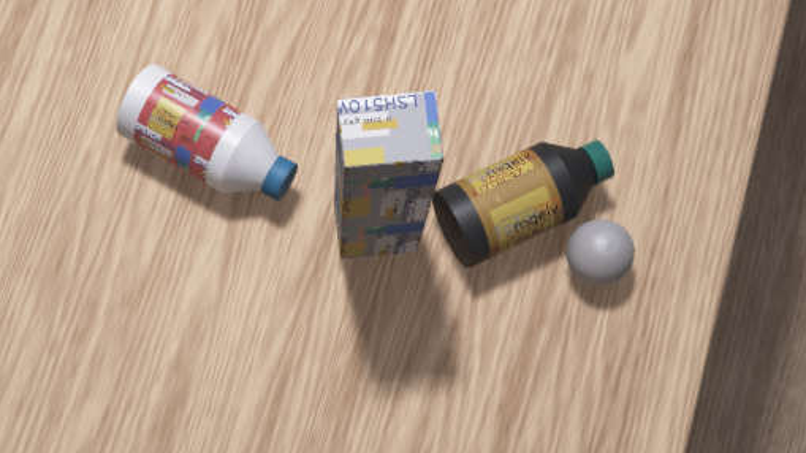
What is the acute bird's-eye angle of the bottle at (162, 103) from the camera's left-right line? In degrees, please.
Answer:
29 degrees.
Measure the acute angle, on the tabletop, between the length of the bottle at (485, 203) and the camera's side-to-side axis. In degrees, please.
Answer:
27 degrees.
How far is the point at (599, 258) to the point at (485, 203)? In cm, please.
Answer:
8.9 centimeters.
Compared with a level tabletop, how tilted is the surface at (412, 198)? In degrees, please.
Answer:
90 degrees.
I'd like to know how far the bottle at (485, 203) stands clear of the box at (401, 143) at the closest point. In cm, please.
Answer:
1.2 centimeters.
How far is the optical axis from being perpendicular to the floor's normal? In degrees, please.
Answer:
73 degrees.
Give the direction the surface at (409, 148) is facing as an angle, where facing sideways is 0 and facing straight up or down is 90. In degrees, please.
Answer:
90 degrees.
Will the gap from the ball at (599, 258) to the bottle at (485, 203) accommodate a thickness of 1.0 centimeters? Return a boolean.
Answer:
False
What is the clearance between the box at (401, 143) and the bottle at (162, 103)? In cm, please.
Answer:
3.3 centimeters.
